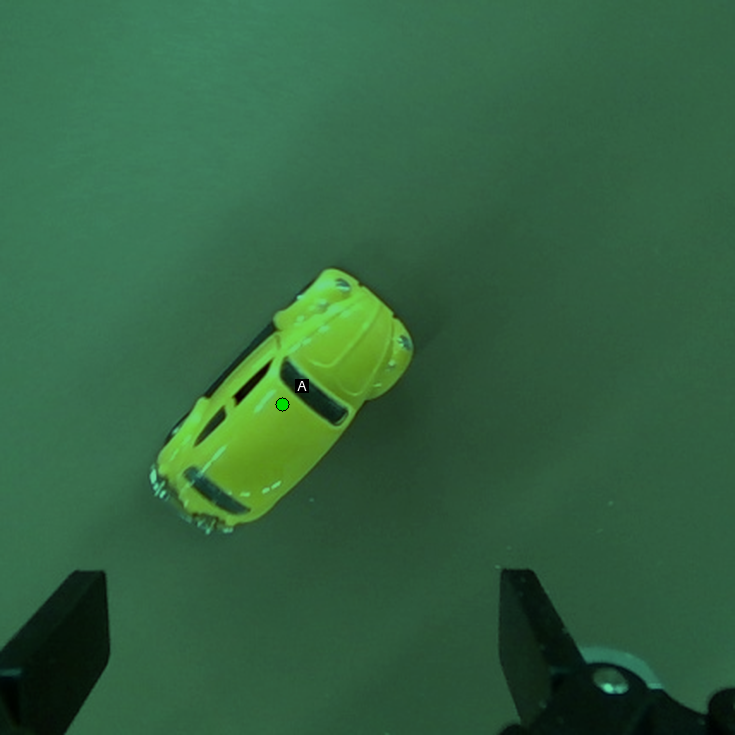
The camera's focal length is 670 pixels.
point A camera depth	9 inches.
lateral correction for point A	Left.
